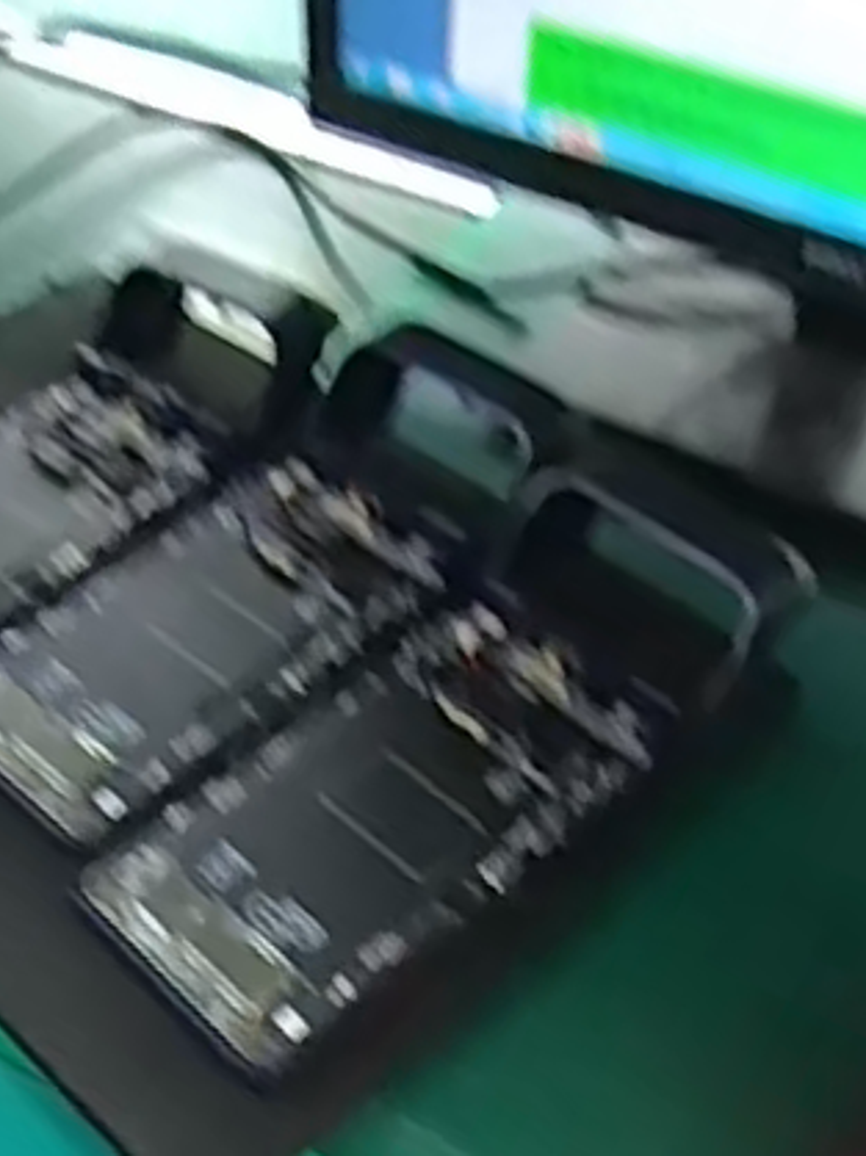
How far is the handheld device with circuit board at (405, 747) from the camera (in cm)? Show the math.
Edge pixels: (171, 1003), (731, 514)
Real size ≈ 20.1 cm
Apparent size = √((731 − 171)² + (1003 − 514)²) = 743 px
Focal length ≈ 1570 px
Depth = focal length × real size ÷ apparent size = 1570 × 20.1 ÷ 743 = 42.5 cm
